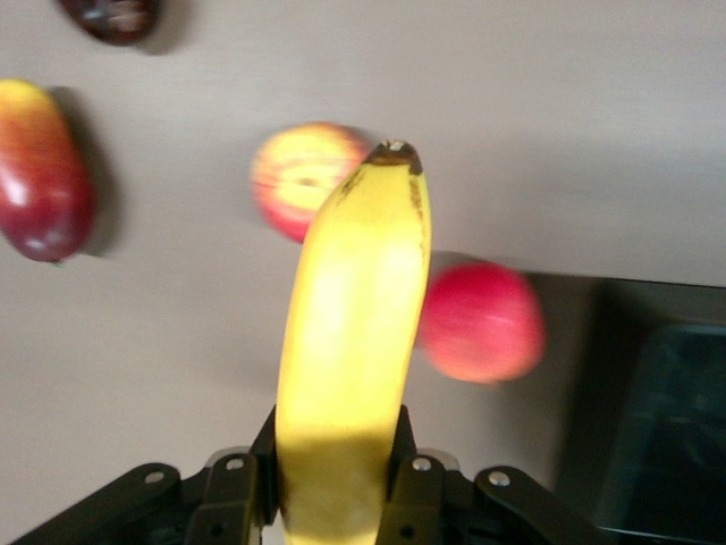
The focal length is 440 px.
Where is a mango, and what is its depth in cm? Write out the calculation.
Location: (44, 170)
Endpoints: (48, 93), (48, 261)
Span in pixels = 261 - 93 = 168 px
Actual span ≈ 11.5 cm
Distance = focal length · actual span / span in pixels = 440 · 11.5 / 168 = 30.1 cm
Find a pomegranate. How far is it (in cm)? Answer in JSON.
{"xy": [482, 323], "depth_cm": 25.8}
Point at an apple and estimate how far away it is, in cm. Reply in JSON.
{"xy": [304, 178], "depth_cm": 24.9}
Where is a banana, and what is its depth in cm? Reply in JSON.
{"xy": [352, 363], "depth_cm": 11.7}
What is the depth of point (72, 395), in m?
0.397
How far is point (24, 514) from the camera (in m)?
0.451
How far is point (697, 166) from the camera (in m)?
0.281
